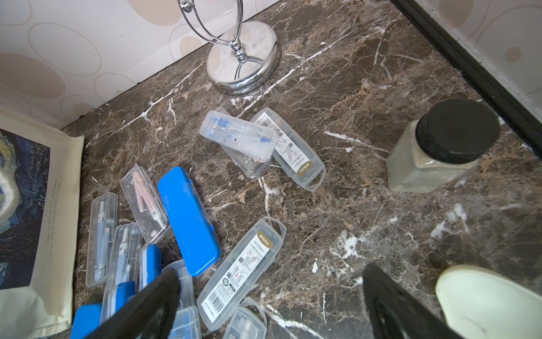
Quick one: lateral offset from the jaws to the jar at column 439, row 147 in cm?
right: 12 centimetres
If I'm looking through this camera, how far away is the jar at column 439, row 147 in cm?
about 13 centimetres
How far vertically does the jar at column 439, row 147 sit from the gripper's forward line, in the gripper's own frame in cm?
up: 4 centimetres
